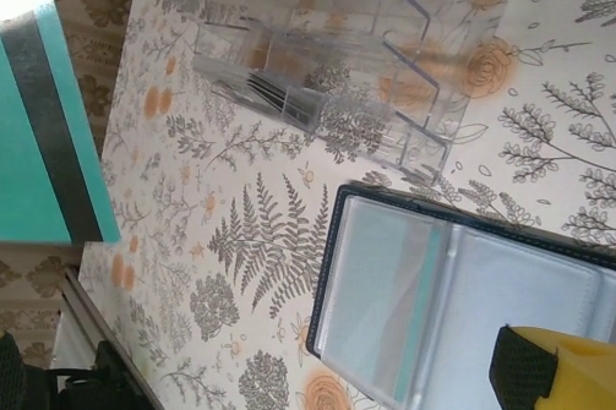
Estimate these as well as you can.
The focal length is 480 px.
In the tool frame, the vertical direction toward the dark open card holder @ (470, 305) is down.
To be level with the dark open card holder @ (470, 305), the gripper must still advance 9.1 cm.
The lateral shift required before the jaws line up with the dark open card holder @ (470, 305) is 9.3 cm to the right.
